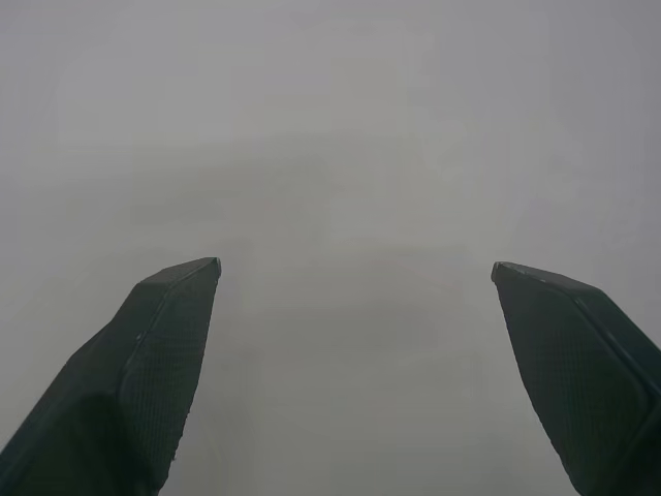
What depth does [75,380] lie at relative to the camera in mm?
57

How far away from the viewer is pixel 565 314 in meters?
0.071

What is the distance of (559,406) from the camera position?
73mm

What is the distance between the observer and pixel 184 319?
0.247 ft

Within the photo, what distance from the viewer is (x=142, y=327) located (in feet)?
0.207

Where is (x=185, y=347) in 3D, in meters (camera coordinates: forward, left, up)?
(0.075, 0.027, -0.018)

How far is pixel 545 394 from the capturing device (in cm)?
7.8

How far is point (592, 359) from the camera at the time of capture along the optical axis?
6.5cm

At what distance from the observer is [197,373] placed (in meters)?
0.083

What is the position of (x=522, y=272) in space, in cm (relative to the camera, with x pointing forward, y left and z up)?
(8.5, -4.0, -0.5)

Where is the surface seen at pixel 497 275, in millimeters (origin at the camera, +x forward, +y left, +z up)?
(97, -40, -6)

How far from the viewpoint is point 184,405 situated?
0.248 feet

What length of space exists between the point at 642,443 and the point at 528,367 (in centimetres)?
3.1
